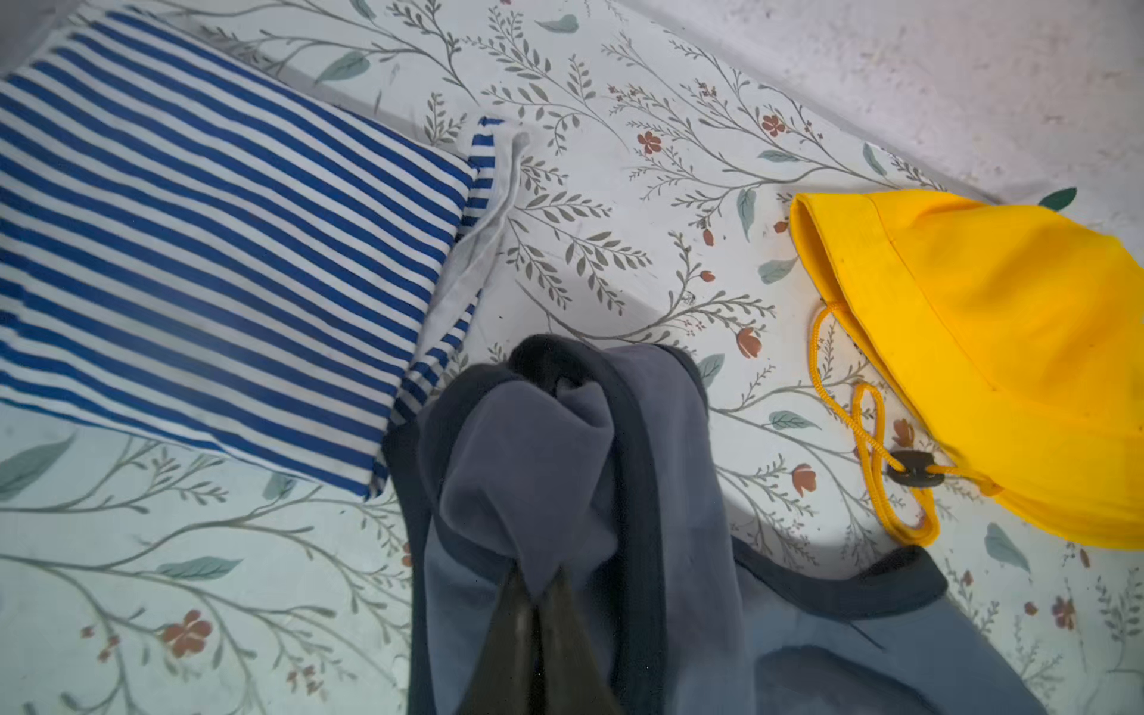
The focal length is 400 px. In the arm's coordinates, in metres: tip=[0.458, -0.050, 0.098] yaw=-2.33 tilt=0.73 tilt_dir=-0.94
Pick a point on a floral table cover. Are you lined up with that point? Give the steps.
Floral table cover: pixel (204, 584)
Where the gripper would land, going straight down: (538, 586)
Gap right in the image ≈ -0.120 m
Gap up in the image ≈ -0.017 m
Image right, in the arm's axes = (cos(yaw), sin(yaw)) = (cos(-2.33), sin(-2.33)) = (-0.688, -0.725)
Image up, in the arm's axes = (-sin(yaw), cos(yaw)) = (0.725, -0.688)
Move = gap right × image right + gap up × image up = -0.120 × (-0.688, -0.725) + (-0.017) × (0.725, -0.688) = (0.070, 0.099) m
Target = tip + move = (0.458, -0.050) + (0.070, 0.099) = (0.528, 0.049) m
Length of the move = √(0.070² + 0.099²) = 0.121 m
Lined up (within 0.02 m)? 0.121 ≥ 0.02, so no
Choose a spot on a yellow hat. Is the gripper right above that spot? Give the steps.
Yellow hat: pixel (995, 301)
Where the gripper would land, going straight down: (538, 586)
Gap right in the image ≈ 0.272 m
Gap up in the image ≈ 0.106 m
Image right, in the arm's axes = (cos(yaw), sin(yaw)) = (cos(-2.33), sin(-2.33)) = (-0.688, -0.725)
Image up, in the arm's axes = (-sin(yaw), cos(yaw)) = (0.725, -0.688)
Move = gap right × image right + gap up × image up = 0.272 × (-0.688, -0.725) + 0.106 × (0.725, -0.688) = (-0.110, -0.270) m
Target = tip + move = (0.458, -0.050) + (-0.110, -0.270) = (0.348, -0.320) m
Length of the move = √((-0.110)² + (-0.270)²) = 0.292 m
Lined up (within 0.02 m)? 0.292 ≥ 0.02, so no
